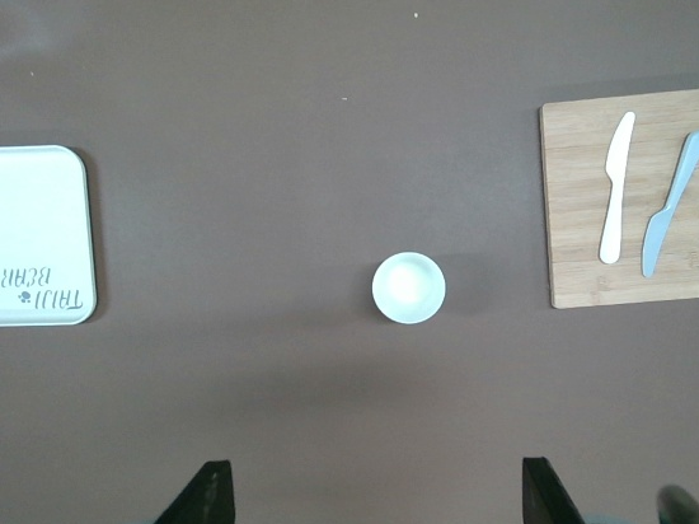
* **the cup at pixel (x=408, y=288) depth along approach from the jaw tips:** 41.1 cm
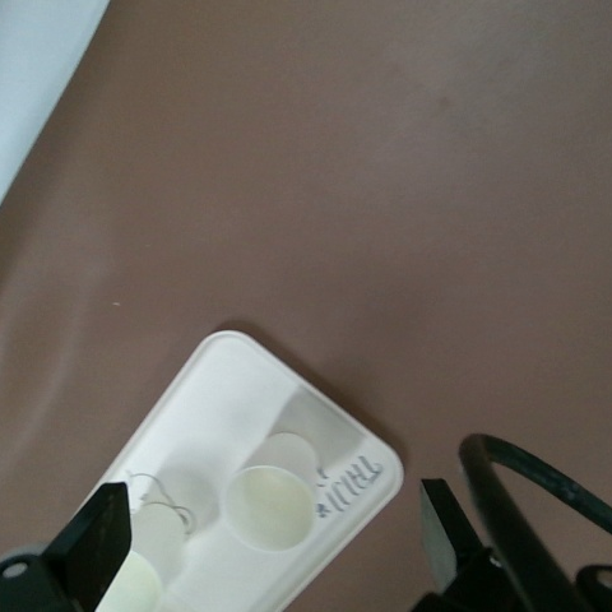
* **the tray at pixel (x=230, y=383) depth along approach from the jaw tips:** 28.9 cm
